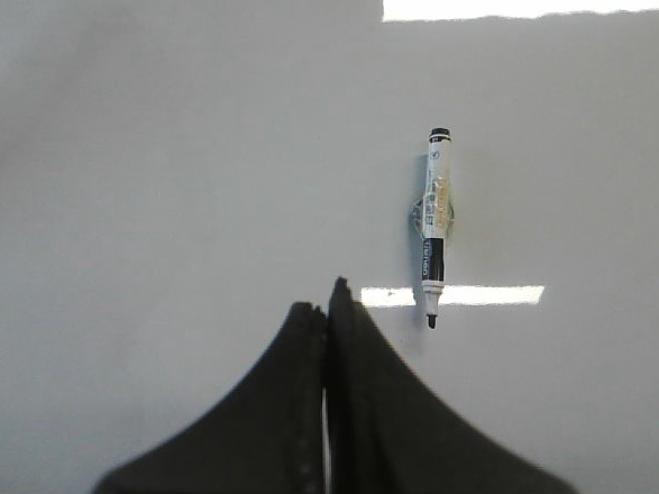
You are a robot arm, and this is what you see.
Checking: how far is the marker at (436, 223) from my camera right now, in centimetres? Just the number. 36.7
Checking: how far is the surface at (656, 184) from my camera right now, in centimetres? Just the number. 39.9
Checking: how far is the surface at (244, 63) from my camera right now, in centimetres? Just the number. 42.0
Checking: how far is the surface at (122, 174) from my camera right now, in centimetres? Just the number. 40.2
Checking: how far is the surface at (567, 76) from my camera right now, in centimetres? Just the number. 41.6
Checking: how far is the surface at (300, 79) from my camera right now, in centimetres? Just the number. 41.7
